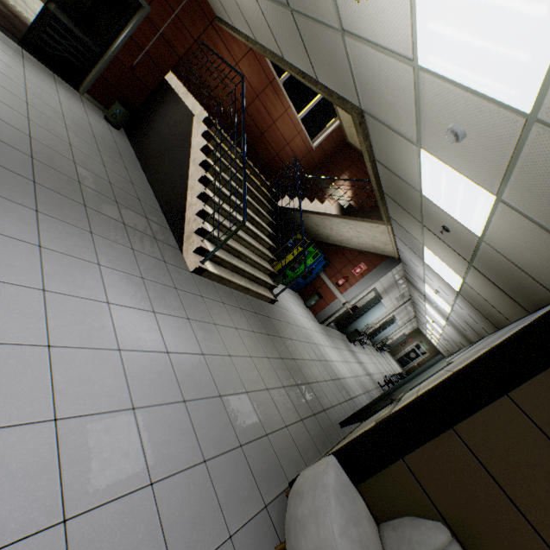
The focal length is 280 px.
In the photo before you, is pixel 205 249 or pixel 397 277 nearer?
pixel 205 249

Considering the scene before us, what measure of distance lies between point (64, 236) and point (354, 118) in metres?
3.74

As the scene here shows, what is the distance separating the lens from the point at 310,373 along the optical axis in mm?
5377

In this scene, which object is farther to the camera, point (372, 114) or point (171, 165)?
point (171, 165)

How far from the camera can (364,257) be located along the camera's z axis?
9210mm

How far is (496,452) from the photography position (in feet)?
7.03

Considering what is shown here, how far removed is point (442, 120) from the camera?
2.48m

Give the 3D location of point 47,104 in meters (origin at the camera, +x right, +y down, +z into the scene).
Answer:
(-3.56, -2.66, 4.33)

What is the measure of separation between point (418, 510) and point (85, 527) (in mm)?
2391

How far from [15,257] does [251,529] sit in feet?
8.94

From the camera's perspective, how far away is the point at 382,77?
275 cm

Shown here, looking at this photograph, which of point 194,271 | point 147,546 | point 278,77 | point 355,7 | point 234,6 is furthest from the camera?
point 278,77

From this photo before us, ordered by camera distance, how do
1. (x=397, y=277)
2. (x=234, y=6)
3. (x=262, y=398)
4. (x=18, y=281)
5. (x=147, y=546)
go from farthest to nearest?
(x=397, y=277) → (x=234, y=6) → (x=262, y=398) → (x=18, y=281) → (x=147, y=546)

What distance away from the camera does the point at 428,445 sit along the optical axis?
2346mm

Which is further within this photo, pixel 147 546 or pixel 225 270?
pixel 225 270

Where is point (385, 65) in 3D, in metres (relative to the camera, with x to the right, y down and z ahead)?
(1.03, -1.96, 2.58)

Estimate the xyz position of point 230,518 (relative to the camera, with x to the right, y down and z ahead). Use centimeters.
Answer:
(-32, 178, 202)

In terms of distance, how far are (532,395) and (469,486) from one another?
86cm

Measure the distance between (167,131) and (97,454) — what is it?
20.1 feet

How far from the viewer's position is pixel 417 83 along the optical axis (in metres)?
2.43

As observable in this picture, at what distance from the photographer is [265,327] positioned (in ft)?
16.9

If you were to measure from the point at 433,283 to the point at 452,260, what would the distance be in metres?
2.74

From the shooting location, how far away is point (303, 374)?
199 inches
